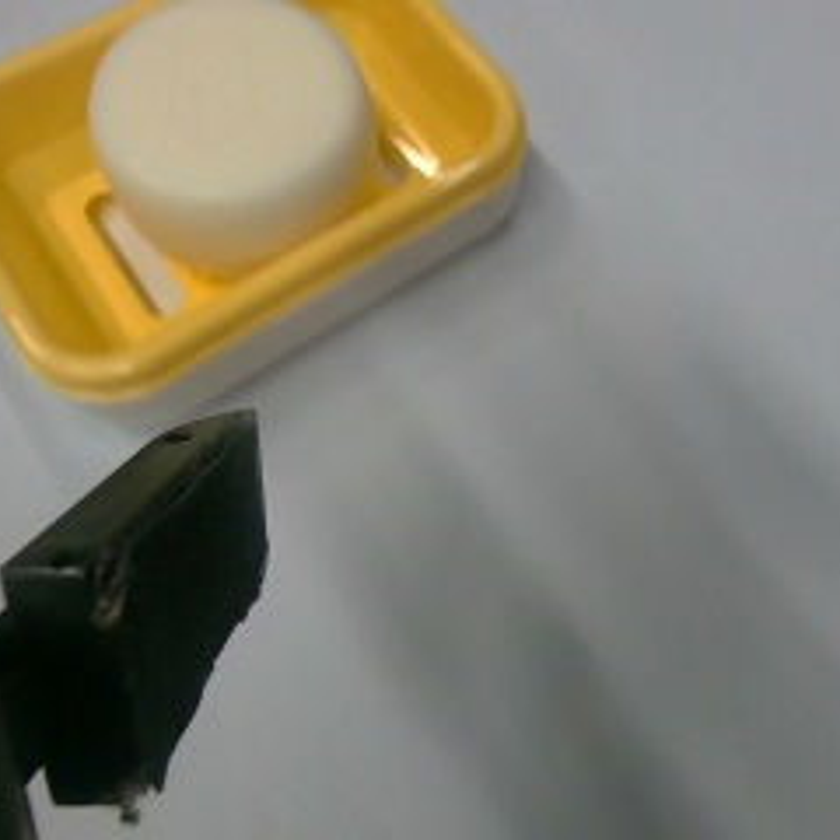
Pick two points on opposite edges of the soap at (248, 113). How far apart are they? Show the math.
Actual size ≈ 6.3 cm
Edge pixels: (112, 195), (349, 53)
Size in pixels = √((349 - 112)² + (195 - 53)²) = 276 px
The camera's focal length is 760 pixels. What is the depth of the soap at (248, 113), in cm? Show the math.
Depth = focal length · actual size / size in pixels = 760 · 6.3 / 276 = 17.3 cm
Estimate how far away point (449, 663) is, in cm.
17.9
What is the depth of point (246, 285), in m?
0.167
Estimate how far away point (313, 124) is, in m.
0.170
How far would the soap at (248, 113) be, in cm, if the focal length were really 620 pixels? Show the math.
Depth = focal length · actual size / size in pixels = 620 · 6.3 / 276 = 14.2 cm
